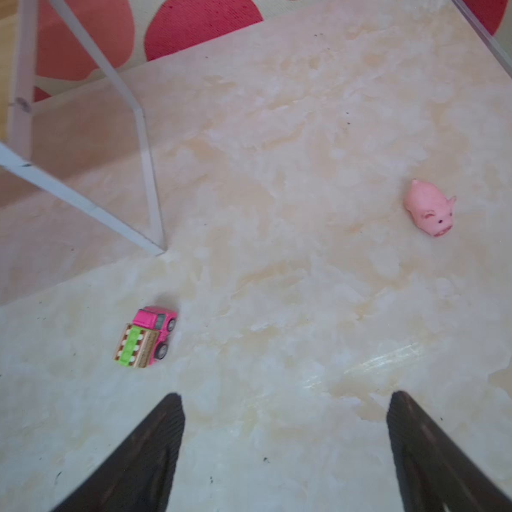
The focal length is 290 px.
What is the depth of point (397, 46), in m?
0.352
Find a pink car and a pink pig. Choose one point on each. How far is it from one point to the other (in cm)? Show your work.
Pink car: pixel (143, 344), depth ≈ 23.6 cm
Pink pig: pixel (427, 203), depth ≈ 25.0 cm
Gap across the image ≈ 26.6 cm
Depth gap = 25.0 - 23.6 = 1.4 cm
Distance = sqrt(gap across the image^2 + depth gap^2) = sqrt(26.6^2 + 1.4^2) = 26.6 cm
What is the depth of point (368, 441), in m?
0.217
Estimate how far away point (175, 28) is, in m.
0.408
